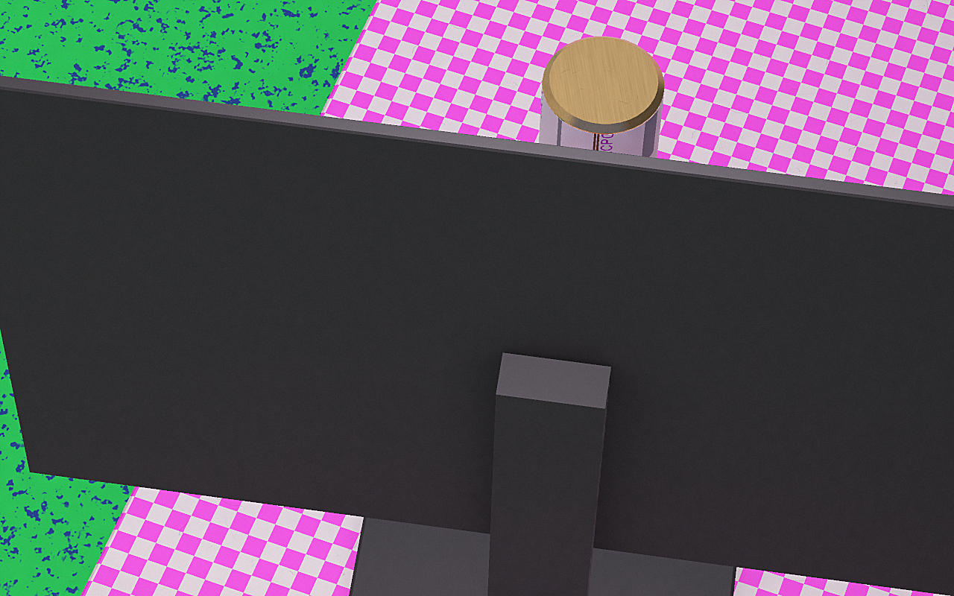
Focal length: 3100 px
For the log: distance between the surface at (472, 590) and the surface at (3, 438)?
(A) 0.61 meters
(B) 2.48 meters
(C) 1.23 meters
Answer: (C) 1.23 meters
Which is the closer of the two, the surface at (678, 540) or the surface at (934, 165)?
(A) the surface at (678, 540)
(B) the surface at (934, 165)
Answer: (A) the surface at (678, 540)
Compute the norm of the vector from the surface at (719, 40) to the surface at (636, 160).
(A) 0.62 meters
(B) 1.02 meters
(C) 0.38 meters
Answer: (A) 0.62 meters
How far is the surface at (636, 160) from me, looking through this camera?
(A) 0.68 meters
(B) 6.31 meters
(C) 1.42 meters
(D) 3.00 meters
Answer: (C) 1.42 meters
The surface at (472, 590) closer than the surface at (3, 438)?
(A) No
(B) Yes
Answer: (B) Yes
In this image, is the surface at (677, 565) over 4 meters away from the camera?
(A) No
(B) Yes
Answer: (A) No
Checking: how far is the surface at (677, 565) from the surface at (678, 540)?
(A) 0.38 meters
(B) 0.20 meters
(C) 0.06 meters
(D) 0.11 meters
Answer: (D) 0.11 meters
